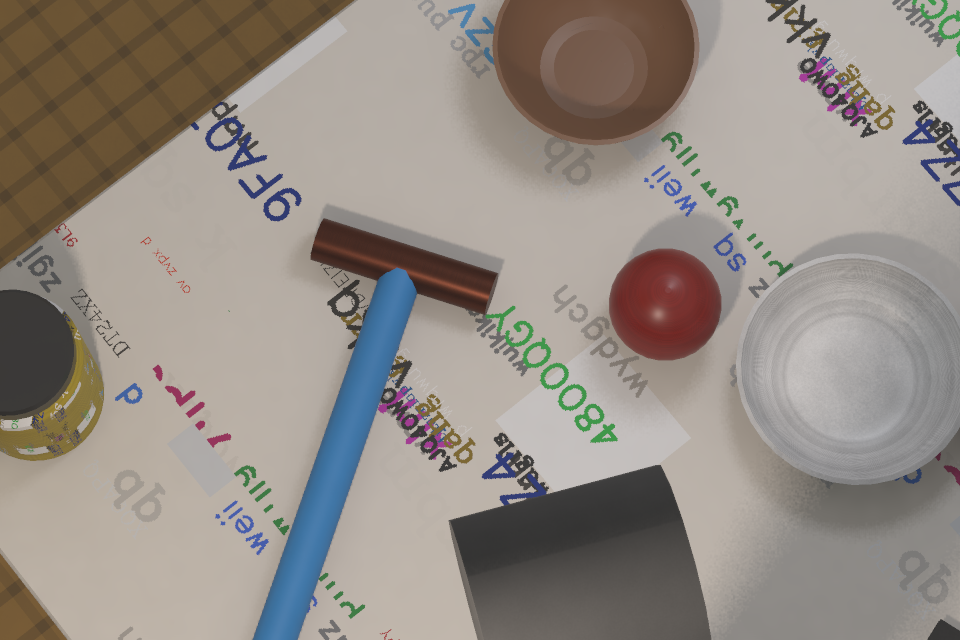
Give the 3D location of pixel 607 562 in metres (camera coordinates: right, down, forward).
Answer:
(0.049, 0.092, 1.167)

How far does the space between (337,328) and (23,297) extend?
0.208 metres

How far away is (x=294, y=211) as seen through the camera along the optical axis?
1.862 m

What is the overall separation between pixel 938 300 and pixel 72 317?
1.700 ft

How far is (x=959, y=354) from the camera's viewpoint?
1814 millimetres

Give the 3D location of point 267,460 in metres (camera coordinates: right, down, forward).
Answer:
(-0.126, 0.084, 1.824)

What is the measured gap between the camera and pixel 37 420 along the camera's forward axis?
1.730 m

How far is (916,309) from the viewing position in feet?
6.003

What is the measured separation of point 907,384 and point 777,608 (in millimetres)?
156

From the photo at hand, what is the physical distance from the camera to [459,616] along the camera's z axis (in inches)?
70.89

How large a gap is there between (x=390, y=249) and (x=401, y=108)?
0.329ft

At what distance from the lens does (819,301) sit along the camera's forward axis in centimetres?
183.6

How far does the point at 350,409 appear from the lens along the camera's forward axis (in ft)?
5.924

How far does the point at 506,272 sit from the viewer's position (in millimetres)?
1852
